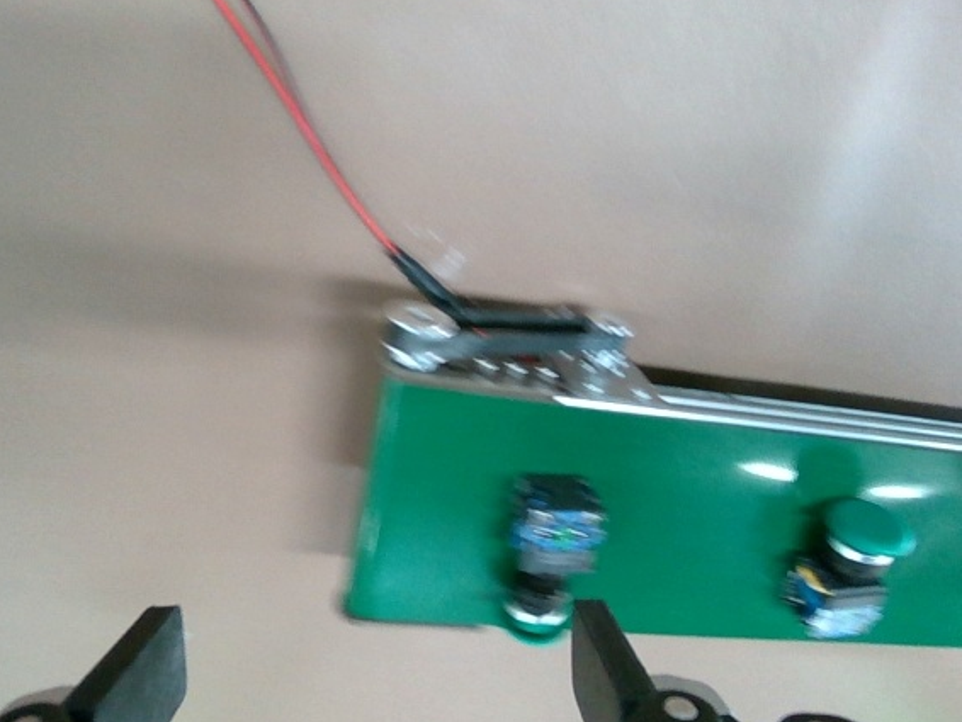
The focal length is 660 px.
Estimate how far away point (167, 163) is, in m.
0.299
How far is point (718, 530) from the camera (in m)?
0.353
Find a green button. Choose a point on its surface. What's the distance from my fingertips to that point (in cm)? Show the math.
Where the fingertips would meet: at (382, 618), depth ≈ 16.4 cm
Green button: at (862, 524), depth ≈ 35.0 cm
Ahead = object depth − fingertip depth = 35.0 − 16.4 = 18.6 cm
Right of the fingertips ≈ 24.5 cm
Down from the fingertips ≈ 2.1 cm
Straight-line distance = √(ahead² + right² + down²) = √(18.6² + 24.5² + 2.1²) = 30.8 cm
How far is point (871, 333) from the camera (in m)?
0.387
